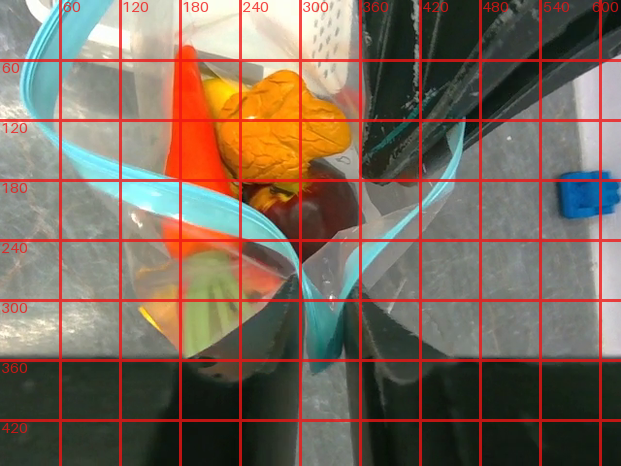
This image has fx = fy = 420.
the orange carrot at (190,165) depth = 0.23 meters.
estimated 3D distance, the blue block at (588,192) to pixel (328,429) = 0.41 meters.
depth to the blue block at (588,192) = 0.50 meters.
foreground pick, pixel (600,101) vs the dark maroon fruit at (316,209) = The dark maroon fruit at (316,209).
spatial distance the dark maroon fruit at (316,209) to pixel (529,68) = 0.14 meters.
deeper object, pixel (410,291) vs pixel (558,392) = Pixel (410,291).
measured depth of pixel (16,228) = 0.32 meters.
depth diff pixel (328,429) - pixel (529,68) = 0.29 meters.
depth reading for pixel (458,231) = 0.46 meters.
